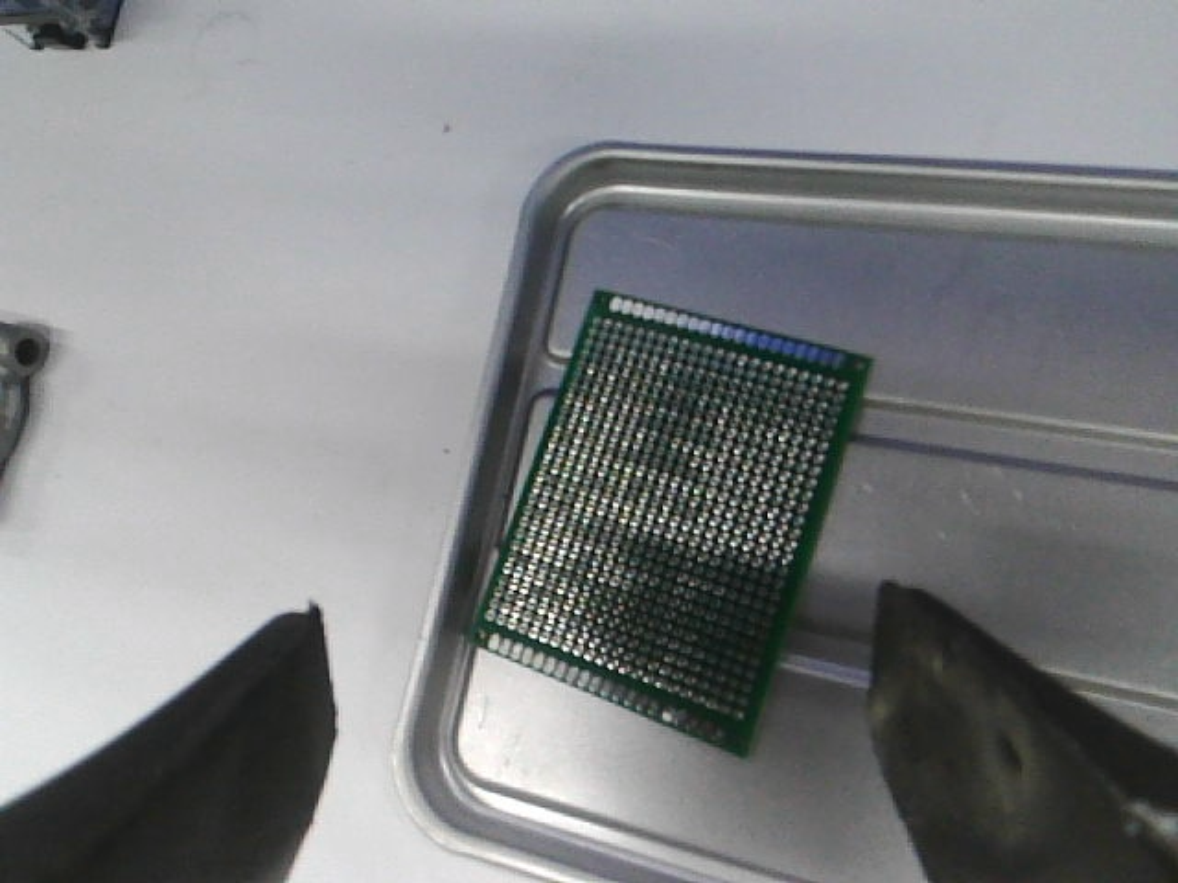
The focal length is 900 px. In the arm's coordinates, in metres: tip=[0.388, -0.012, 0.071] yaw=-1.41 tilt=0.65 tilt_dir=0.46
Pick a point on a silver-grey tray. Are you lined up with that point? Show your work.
Silver-grey tray: at (1007, 486)
Where the gripper would land if it went straight down: (675, 665)
Error right in the image ≈ 0.063 m
Error up in the image ≈ 0.031 m
Image right, in the arm's axes = (cos(yaw), sin(yaw)) = (cos(-1.41), sin(-1.41)) = (0.160, -0.987)
Image up, in the arm's axes = (-sin(yaw), cos(yaw)) = (0.987, 0.160)
Move = error right × image right + error up × image up = 0.063 × (0.160, -0.987) + 0.031 × (0.987, 0.160) = (0.041, -0.057) m
Goal = tip + move = (0.388, -0.012) + (0.041, -0.057) = (0.429, -0.069) m
Distance to move = √(0.041² + (-0.057)²) = 0.070 m
Lined up (within 0.02 m)? 0.070 ≥ 0.02, so no
